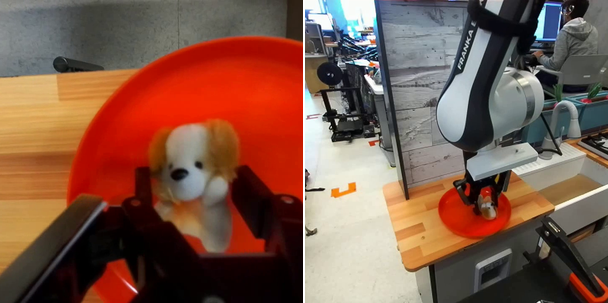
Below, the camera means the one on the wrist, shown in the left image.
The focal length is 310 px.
Of the point at (45,184) and the point at (31,274), the more remote from the camera is the point at (45,184).
Going straight from the point at (31,274) to the point at (45,184) covers 0.112 m.
Checking the point at (215,58) against the point at (282,20), the one with less depth is the point at (215,58).
The point at (231,63) sits 0.160 m from the camera.
Measured from the camera, the point at (38,119) is 0.176 m away.
The camera sees the point at (250,163) at a depth of 0.173 m.
In the real scene, the point at (38,119) and the point at (231,63) are separated by 0.111 m, point to point.
The Euclidean distance from the point at (250,163) to the point at (215,58) measures 0.060 m.
